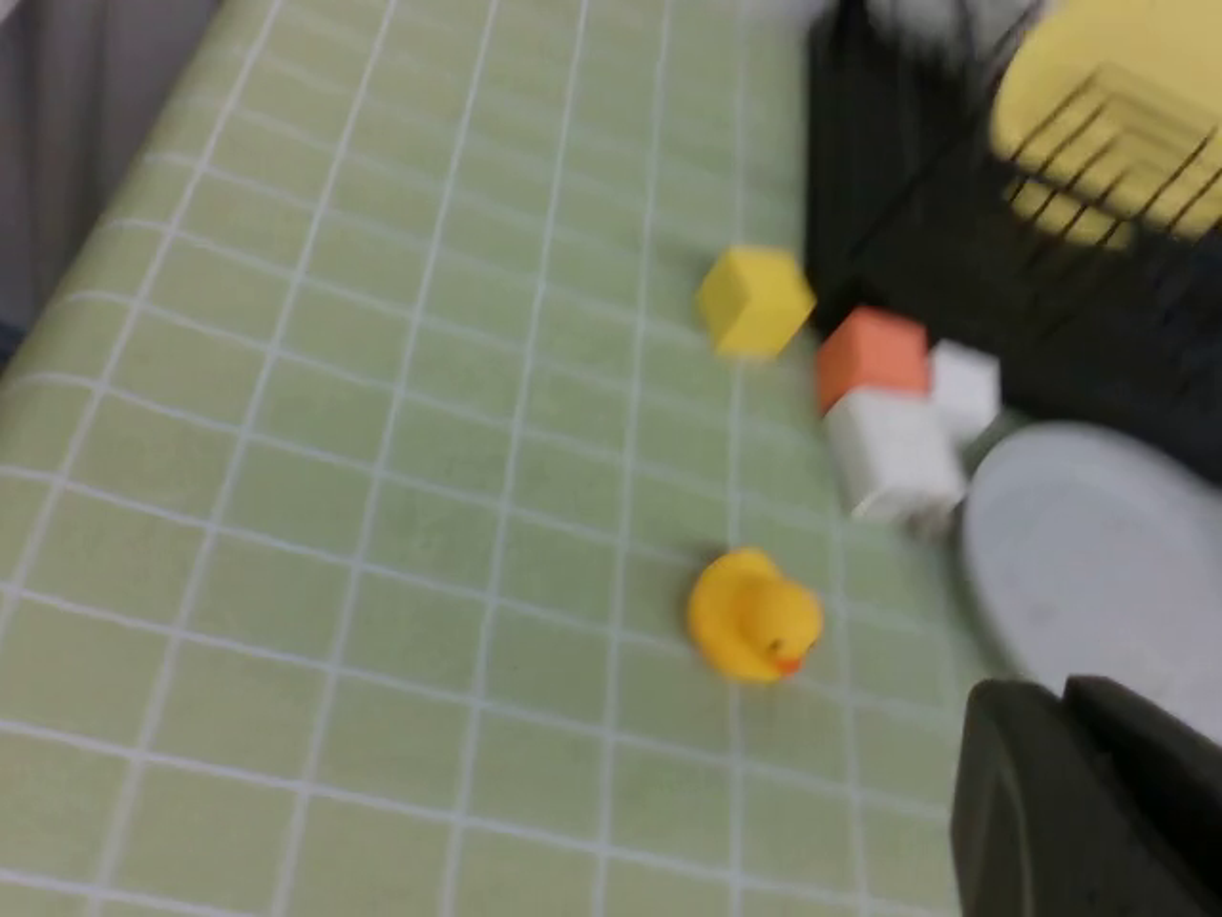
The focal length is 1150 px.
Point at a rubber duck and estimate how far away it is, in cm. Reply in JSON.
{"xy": [755, 610], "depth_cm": 41.7}
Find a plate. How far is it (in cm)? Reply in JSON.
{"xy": [1098, 556], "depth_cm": 54.8}
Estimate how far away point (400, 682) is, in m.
0.384
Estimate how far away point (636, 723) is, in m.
0.407
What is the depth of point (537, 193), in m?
0.555
